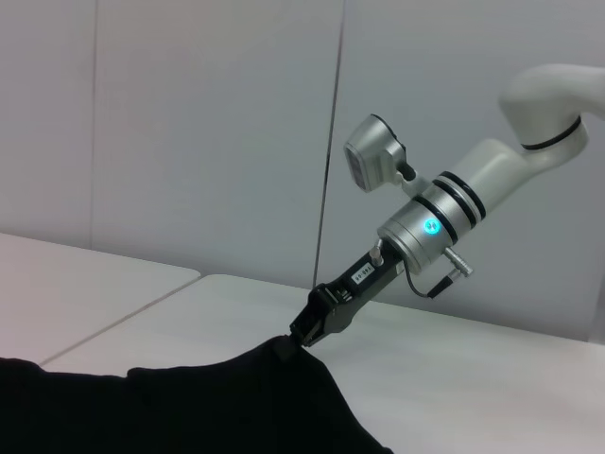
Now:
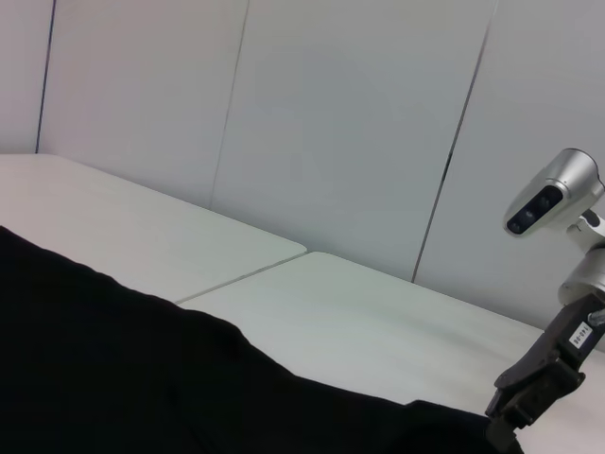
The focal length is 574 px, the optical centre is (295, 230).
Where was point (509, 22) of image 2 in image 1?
[361, 16]
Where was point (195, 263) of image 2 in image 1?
[70, 311]
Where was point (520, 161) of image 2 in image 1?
hidden
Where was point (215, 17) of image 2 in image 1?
[62, 44]
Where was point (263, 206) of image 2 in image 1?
[148, 236]
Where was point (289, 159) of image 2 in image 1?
[167, 182]
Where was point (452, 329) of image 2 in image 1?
[355, 330]
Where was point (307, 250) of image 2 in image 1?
[201, 274]
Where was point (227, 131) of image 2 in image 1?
[95, 163]
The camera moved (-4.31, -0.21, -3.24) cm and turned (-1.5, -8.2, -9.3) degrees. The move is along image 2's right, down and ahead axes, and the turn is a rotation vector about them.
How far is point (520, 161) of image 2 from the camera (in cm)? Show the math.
In image 1: hidden, so can't triangulate
Depth ≈ 80.7 cm
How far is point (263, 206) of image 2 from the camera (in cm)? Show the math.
In image 1: (148, 236)
Lens distortion: small
Without the rotation = (148, 236) rotated by (1.5, 8.2, 9.3) degrees = (235, 204)
Parallax in x = 235 − 263 = -28 px
Pixels from centre = 235 − 295 = -60 px
Depth = (focal length × move right − pixels from centre × move ahead) / parallax = (574 × (-4.31) − (-60) × (-3.24)) / (-28) = (-2473.94 − 194.4) / (-28) = -2668.34 / (-28) = 95.3 cm
